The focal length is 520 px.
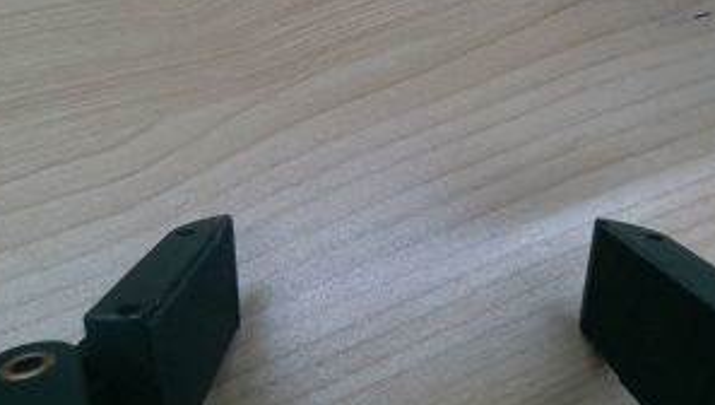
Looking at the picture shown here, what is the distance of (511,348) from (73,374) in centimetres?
7.9

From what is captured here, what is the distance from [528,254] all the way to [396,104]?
51 millimetres

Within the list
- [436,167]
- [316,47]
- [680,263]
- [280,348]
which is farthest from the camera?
[316,47]

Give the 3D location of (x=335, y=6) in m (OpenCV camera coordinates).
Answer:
(-0.006, -0.057, 0.155)

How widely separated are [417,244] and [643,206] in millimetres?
54

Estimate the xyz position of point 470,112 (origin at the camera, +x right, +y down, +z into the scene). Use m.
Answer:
(0.029, -0.023, 0.135)

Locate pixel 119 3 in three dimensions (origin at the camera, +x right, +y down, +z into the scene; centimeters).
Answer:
(-7.0, -5.8, 15.6)

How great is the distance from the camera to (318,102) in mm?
136

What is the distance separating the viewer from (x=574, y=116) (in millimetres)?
134

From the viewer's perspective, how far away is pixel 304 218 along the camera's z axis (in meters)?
0.119

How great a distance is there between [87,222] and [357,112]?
2.72 inches

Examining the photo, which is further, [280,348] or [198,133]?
[198,133]

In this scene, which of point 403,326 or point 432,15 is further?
point 432,15

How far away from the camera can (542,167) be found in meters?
0.126

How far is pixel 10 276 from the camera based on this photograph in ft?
0.368

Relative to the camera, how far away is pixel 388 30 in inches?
5.89

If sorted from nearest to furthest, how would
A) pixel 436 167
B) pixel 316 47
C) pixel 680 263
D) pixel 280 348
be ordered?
pixel 680 263 → pixel 280 348 → pixel 436 167 → pixel 316 47

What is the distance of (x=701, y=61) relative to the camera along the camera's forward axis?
143mm

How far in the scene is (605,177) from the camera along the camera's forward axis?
12.4cm

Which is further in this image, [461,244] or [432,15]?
[432,15]

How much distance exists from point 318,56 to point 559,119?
0.216 feet

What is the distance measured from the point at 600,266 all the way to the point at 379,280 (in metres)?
0.045

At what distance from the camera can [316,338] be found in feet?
0.345
